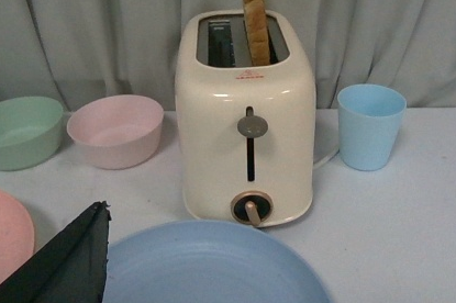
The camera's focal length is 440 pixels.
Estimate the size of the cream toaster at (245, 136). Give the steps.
Actual size ≈ 19.8 cm
Opposite edges: (245, 33), (245, 223)
Apparent size = 223 − 33 = 190 px
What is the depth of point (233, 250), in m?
0.398
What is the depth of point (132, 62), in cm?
57.8
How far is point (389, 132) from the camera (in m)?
0.484
